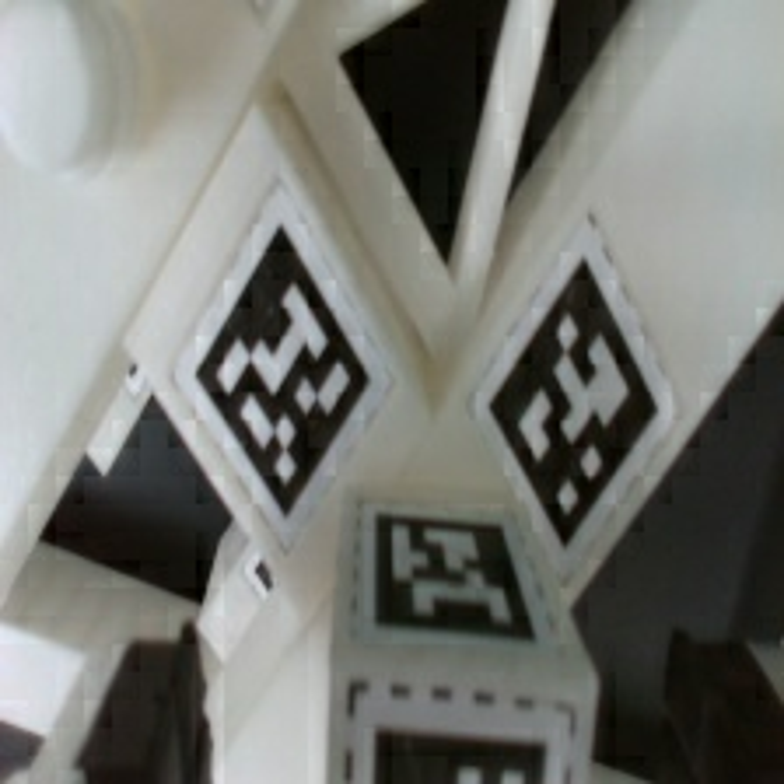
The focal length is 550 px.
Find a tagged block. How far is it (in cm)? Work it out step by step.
Location: (456, 659)
Endpoints: (334, 644), (579, 644)
Span in the image = 579 - 334 = 245 px
Physical span ~ 3.0 cm
Depth = focal length * physical span / span in the image = 550 * 3.0 / 245 = 6.7 cm
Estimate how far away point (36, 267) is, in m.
0.082
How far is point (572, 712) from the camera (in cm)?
6.4
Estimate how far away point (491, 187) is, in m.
0.092
